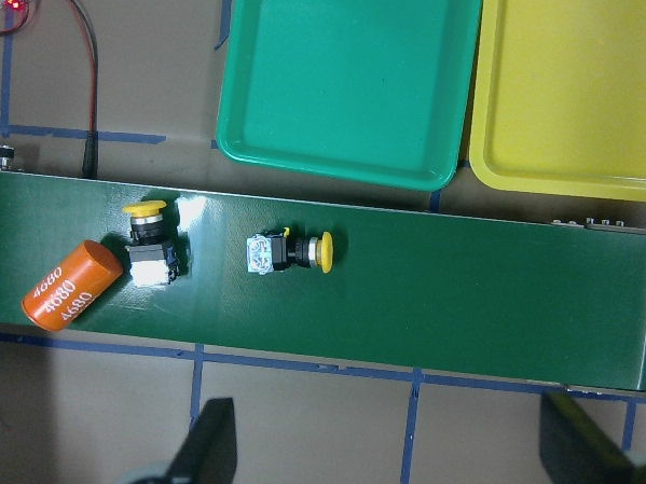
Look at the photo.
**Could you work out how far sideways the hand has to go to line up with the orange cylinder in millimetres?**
left 259

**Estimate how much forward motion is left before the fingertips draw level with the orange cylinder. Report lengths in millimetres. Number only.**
303

